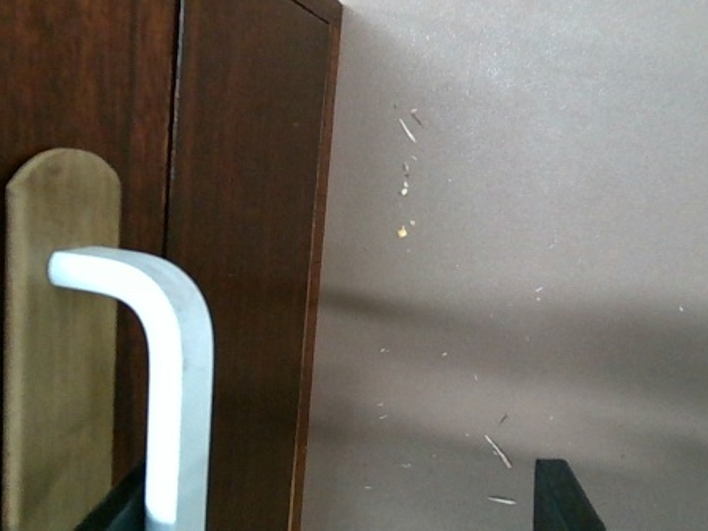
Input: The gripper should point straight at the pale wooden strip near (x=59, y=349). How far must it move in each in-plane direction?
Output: Left 6.2 cm, up 4.3 cm.
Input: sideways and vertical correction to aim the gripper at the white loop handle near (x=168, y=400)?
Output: Left 3.4 cm, up 3.6 cm.
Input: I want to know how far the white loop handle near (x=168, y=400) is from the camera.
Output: 12.1 cm.
